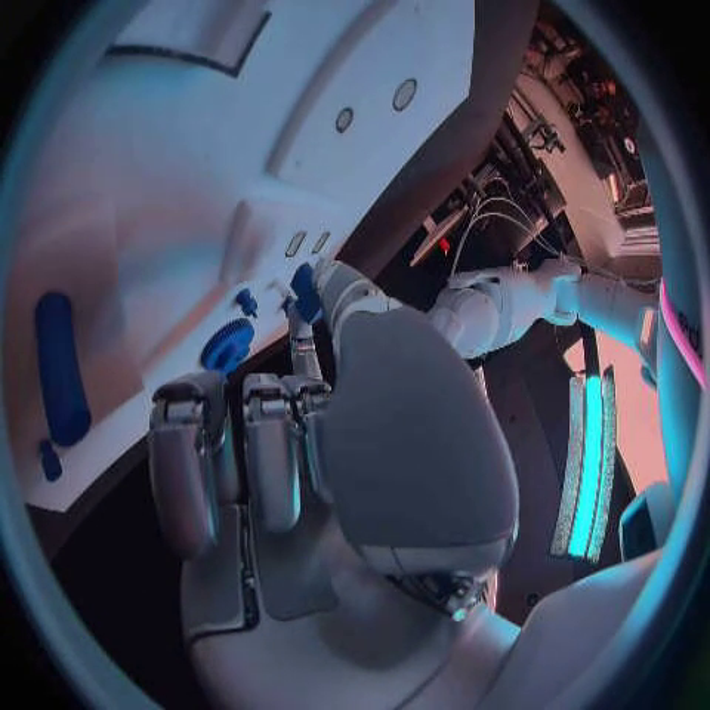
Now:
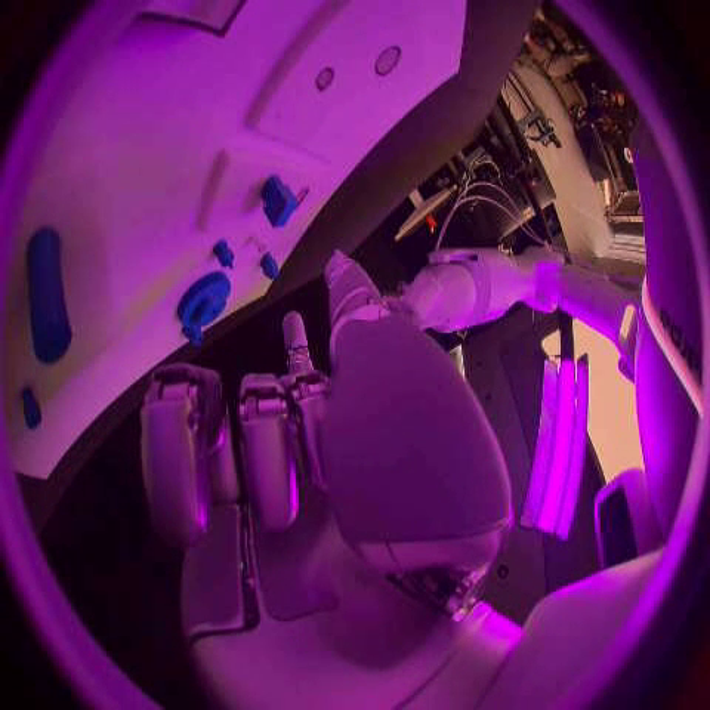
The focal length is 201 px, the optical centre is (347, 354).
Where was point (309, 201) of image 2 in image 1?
[330, 244]
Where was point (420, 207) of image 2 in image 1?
[433, 232]
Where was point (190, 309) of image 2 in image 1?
[213, 357]
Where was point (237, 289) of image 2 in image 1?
[260, 334]
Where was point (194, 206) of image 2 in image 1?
[215, 258]
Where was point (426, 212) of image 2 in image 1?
[439, 235]
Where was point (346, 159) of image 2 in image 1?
[365, 198]
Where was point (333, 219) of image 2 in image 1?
[353, 257]
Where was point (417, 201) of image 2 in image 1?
[430, 227]
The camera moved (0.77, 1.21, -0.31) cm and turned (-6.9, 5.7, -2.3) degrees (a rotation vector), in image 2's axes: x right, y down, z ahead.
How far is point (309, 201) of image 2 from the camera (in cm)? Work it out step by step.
Match in image 1: (330, 244)
Lens distortion: too large to triangulate
Depth by eye ≈ 20.6 cm
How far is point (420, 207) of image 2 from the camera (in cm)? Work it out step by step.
Match in image 1: (433, 232)
Lens distortion: too large to triangulate
Depth by eye ≈ 130.8 cm
